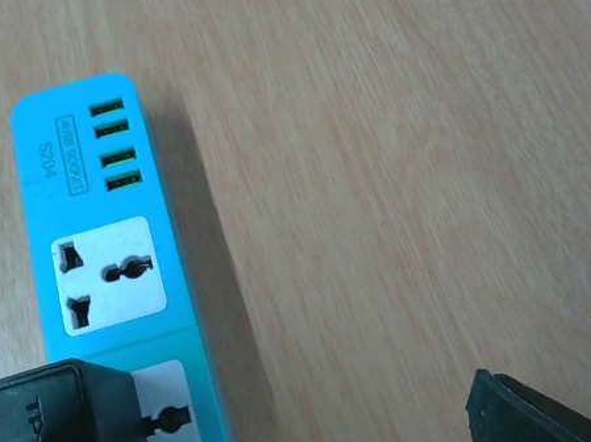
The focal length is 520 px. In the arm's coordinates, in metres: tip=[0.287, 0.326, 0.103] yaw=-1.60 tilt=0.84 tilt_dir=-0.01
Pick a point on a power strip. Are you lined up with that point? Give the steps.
Power strip: pixel (117, 309)
Where the gripper would land if lowered straight down: (236, 415)
Offset right in the picture ~ -0.038 m
Offset up in the picture ~ 0.031 m
Picture right, in the arm's axes = (cos(yaw), sin(yaw)) = (cos(-1.60), sin(-1.60)) = (-0.029, -1.000)
Picture up, in the arm's axes = (-sin(yaw), cos(yaw)) = (1.000, -0.029)
Move = offset right * picture right + offset up * picture up = -0.038 * (-0.029, -1.000) + 0.031 * (1.000, -0.029) = (0.032, 0.037) m
Target = tip + move = (0.287, 0.326) + (0.032, 0.037) = (0.319, 0.363) m
Length of the move = sqrt(0.032**2 + 0.037**2) = 0.049 m
Lined up (within 0.02 m)? 0.049 >= 0.02, so no
